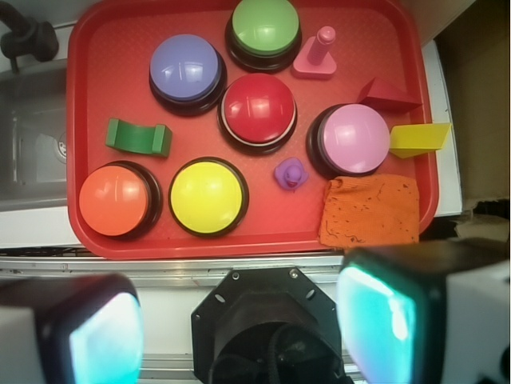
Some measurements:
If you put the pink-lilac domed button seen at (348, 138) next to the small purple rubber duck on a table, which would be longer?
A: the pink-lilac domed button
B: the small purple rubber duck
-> A
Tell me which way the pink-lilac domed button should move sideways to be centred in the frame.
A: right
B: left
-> B
